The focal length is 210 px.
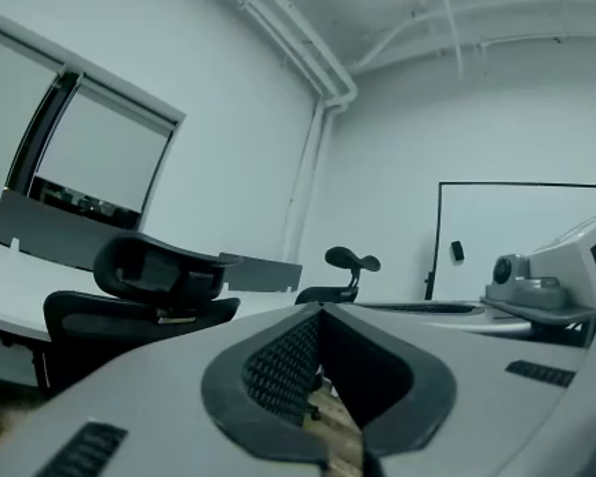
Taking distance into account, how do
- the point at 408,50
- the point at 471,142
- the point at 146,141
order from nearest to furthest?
the point at 146,141
the point at 471,142
the point at 408,50

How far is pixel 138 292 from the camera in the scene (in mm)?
386

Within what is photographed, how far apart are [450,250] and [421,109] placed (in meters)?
1.425

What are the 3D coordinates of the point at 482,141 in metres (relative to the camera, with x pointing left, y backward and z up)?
(-1.457, -1.168, 0.718)

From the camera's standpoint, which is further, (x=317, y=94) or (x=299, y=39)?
(x=317, y=94)

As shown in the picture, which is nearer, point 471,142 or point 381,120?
point 471,142

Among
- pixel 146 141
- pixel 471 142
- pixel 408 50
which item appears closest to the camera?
pixel 146 141

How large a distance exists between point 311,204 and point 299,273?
64.6cm

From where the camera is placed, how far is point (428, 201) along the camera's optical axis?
1.394 metres

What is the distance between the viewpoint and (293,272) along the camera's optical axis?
5.757 ft

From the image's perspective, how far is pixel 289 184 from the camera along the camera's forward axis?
5.977ft

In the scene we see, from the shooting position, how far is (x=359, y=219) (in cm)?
171.1

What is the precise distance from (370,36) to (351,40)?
24.1 centimetres

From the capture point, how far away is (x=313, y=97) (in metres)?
1.893

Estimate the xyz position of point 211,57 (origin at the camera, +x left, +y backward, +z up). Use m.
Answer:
(0.653, -1.096, 1.242)

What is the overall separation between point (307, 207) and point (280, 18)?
168.8 cm

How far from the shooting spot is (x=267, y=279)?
159.6cm

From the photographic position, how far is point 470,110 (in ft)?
4.070

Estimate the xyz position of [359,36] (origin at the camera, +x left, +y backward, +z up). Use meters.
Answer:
(-0.652, -1.592, 2.208)

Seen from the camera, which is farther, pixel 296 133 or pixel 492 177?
pixel 296 133

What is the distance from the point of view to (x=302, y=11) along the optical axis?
54.79 inches

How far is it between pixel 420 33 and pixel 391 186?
5.892ft

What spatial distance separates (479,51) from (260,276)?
2743 mm
